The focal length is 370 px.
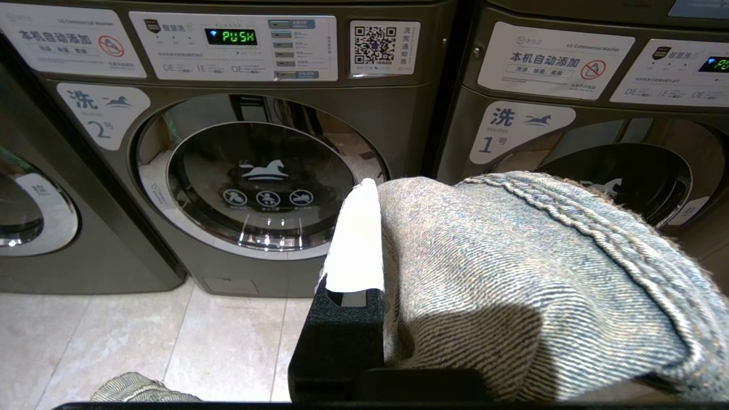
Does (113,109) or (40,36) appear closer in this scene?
(40,36)

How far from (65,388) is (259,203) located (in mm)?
880

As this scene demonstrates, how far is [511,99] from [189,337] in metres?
1.166

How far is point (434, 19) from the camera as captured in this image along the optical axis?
1.733ft

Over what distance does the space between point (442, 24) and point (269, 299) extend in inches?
41.01

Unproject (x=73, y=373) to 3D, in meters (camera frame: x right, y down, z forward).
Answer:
(-0.886, 0.513, 1.109)

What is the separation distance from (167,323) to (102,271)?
0.259m

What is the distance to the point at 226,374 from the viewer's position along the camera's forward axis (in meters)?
1.129

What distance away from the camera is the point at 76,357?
1.137 metres

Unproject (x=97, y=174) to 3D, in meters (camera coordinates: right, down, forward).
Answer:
(-0.602, -0.068, 0.823)

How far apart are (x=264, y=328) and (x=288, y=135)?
774mm

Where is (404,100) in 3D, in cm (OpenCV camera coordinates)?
(6.6, -18.0, 63.6)

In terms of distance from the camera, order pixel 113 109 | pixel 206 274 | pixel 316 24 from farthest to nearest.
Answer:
pixel 206 274, pixel 113 109, pixel 316 24

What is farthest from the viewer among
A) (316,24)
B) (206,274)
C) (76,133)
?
(206,274)

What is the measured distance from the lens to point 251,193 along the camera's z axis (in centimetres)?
83.2

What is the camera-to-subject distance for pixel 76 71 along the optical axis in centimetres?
56.8

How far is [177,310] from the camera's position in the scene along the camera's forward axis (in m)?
1.242

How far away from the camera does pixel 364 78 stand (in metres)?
0.593

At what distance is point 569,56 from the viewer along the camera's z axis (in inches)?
20.97

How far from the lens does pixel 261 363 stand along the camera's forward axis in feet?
3.780

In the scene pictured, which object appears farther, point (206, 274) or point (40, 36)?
point (206, 274)

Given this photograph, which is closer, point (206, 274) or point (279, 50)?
point (279, 50)

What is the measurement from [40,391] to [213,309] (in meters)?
0.512
